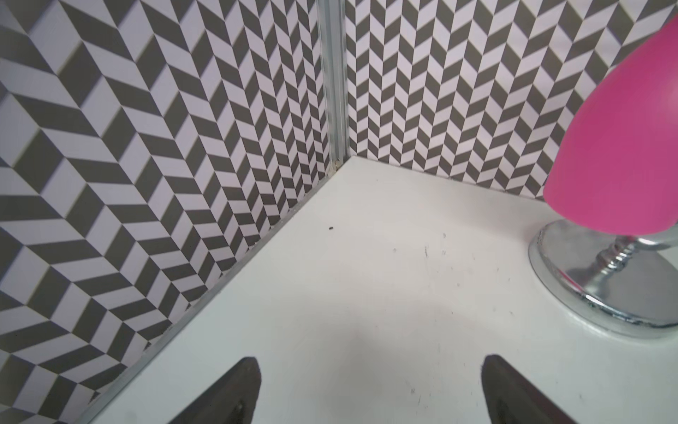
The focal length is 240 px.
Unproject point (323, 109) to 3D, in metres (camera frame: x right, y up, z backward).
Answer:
(-0.059, 0.205, -0.460)

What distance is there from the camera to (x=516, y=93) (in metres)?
0.340

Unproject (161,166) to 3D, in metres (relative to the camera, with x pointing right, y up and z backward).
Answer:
(-0.194, 0.052, -0.238)

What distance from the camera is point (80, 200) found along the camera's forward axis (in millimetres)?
192

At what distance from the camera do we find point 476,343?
232 millimetres

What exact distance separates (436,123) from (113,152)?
16.26 inches

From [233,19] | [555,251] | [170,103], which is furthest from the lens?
[555,251]

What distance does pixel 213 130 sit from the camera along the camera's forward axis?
0.904ft

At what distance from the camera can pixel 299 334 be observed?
23.5 centimetres

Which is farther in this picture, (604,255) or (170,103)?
(604,255)

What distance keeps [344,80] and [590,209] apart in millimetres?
385

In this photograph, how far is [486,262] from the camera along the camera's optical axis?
304 millimetres

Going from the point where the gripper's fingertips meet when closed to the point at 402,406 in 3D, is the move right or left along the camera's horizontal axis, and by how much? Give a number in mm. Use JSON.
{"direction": "right", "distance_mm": 39}

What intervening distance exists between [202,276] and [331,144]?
0.331m

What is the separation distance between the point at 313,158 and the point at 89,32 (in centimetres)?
32.4

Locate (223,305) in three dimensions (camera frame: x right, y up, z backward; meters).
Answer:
(-0.143, -0.085, -0.259)

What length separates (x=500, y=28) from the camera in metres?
0.309

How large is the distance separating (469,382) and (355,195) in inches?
10.96

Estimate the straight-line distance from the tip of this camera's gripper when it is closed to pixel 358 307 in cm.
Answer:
16.5

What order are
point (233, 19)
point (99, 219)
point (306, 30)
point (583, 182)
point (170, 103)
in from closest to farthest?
point (583, 182)
point (99, 219)
point (170, 103)
point (233, 19)
point (306, 30)

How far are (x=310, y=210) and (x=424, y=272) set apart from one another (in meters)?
0.190

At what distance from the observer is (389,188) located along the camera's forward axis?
41.5 cm

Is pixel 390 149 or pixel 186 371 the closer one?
pixel 186 371

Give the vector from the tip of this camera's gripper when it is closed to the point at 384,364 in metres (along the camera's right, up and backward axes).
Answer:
(0.028, -0.071, -0.122)

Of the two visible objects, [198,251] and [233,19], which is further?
[198,251]

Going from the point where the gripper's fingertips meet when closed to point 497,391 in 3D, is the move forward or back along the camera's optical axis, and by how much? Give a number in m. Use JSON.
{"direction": "back", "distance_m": 0.017}

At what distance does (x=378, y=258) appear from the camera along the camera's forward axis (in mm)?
305
